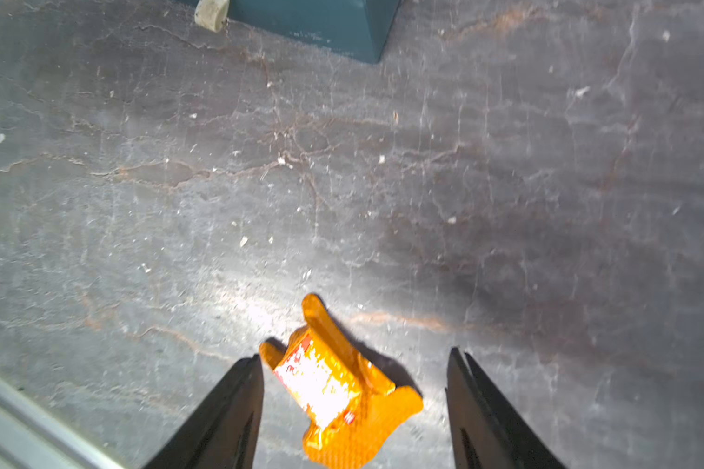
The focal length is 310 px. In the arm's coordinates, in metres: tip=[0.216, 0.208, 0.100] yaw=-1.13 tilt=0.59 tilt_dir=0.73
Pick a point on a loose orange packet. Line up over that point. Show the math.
Loose orange packet: at (341, 398)
Spot straight below the gripper: (380, 314)
Error right in the image ≈ -0.020 m
Error up in the image ≈ -0.040 m
Image right, in the arm's axes = (cos(yaw), sin(yaw)) = (cos(-1.13), sin(-1.13)) = (0.427, -0.904)
Image up, in the arm's axes = (-sin(yaw), cos(yaw)) = (0.904, 0.427)
Move = error right · image right + error up · image up = -0.020 · (0.427, -0.904) + (-0.040) · (0.904, 0.427) = (-0.045, 0.001) m
Goal = tip + move = (0.216, 0.208) + (-0.045, 0.001) = (0.171, 0.209) m
Length of the move = √((-0.045)² + 0.001²) = 0.045 m
Lined up before moving (within 0.02 m)? 0.045 ≥ 0.02, so no
